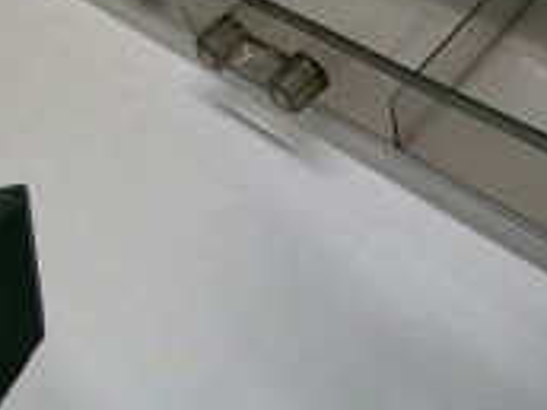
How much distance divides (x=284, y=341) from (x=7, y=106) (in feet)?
0.359

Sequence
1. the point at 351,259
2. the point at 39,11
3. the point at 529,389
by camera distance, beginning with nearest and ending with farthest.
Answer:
the point at 529,389
the point at 351,259
the point at 39,11

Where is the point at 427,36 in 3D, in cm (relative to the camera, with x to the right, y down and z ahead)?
(4.0, -4.4, 17.5)

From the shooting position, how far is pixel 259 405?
0.131 m

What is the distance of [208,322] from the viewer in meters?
0.143

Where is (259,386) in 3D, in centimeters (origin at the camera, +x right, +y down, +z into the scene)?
(-0.2, 3.4, 13.4)

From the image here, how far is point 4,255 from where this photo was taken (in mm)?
77

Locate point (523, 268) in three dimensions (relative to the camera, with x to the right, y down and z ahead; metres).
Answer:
(0.049, 0.012, 0.134)

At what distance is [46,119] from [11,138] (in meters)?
0.010

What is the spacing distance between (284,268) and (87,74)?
8.9 centimetres

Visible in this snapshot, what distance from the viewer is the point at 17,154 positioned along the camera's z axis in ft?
0.601

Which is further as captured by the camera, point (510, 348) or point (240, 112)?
point (240, 112)

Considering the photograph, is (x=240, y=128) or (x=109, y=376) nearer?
(x=109, y=376)

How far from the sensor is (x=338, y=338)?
13.5 centimetres

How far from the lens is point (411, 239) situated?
14.4 cm

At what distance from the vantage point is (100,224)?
16.4cm

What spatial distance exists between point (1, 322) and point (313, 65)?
0.308 ft

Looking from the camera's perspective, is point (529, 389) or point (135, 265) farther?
point (135, 265)

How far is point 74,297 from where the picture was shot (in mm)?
154

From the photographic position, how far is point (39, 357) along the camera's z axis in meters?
0.147

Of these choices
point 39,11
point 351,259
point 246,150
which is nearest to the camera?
point 351,259

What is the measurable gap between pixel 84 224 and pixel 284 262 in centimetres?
5.0

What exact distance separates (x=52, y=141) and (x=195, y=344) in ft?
0.243
